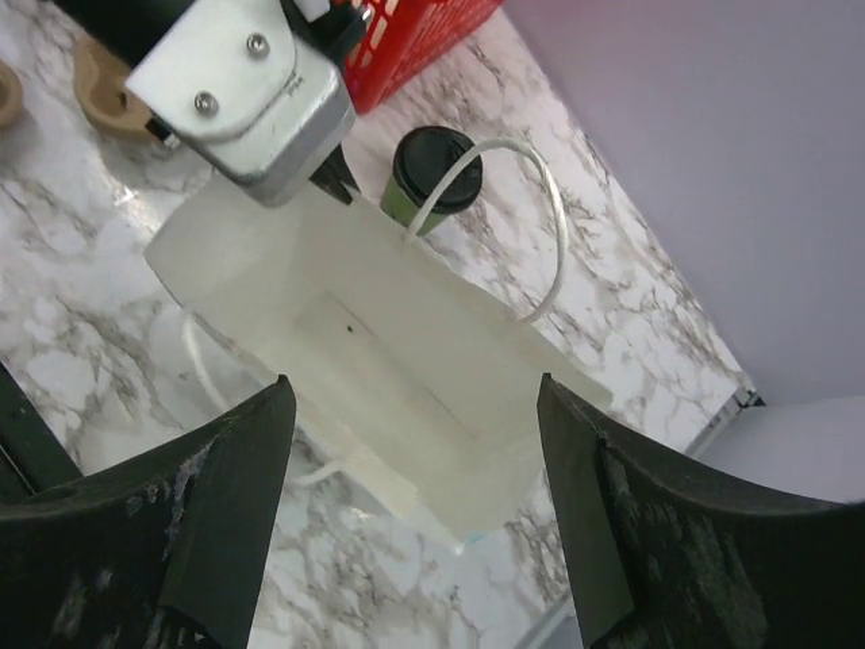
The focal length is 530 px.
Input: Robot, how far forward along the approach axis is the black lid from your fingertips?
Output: Around 366 millimetres forward.
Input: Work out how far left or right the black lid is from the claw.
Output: About 1 millimetre right, I think.
